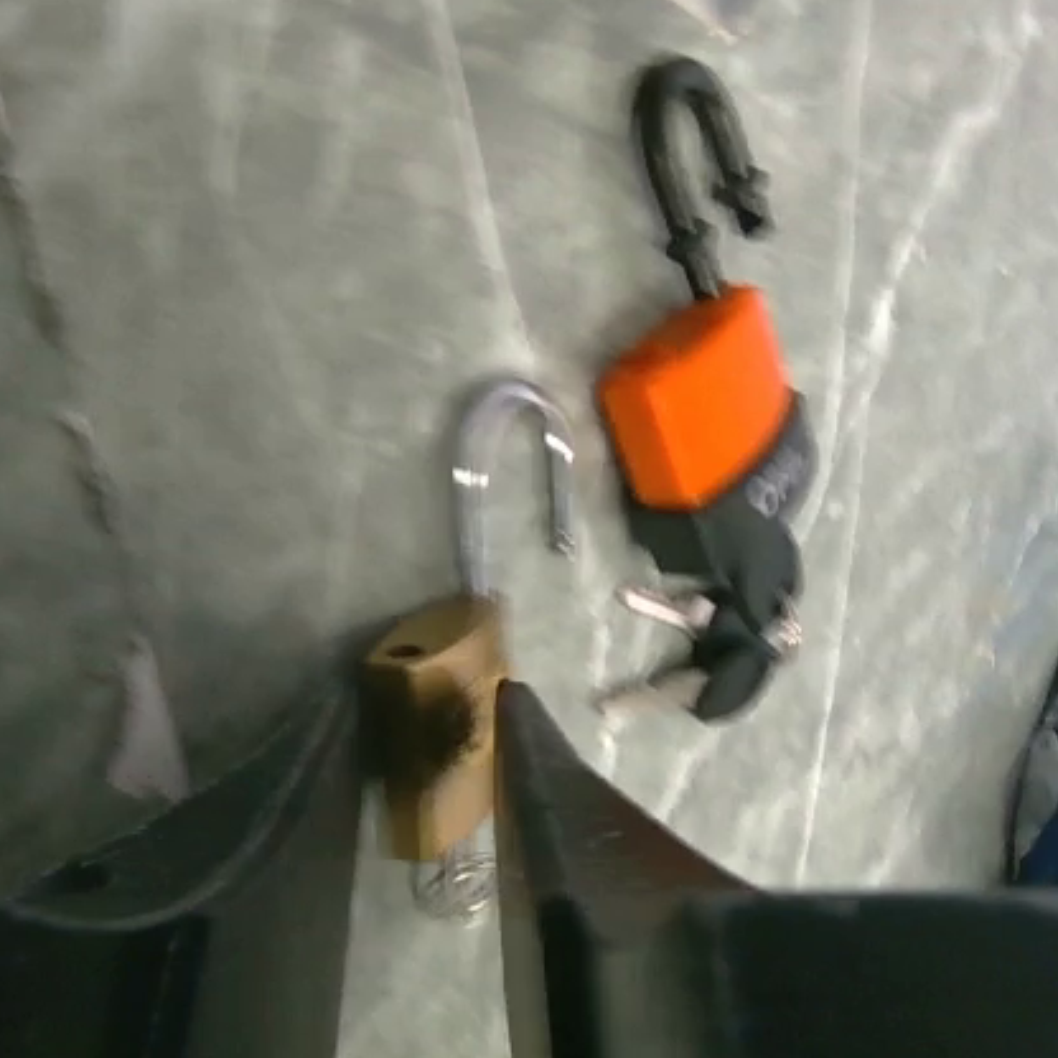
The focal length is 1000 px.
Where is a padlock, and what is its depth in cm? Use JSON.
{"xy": [703, 408], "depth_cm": 18.1}
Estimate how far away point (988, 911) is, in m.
0.033
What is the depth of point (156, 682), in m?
0.130
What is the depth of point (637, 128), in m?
0.185
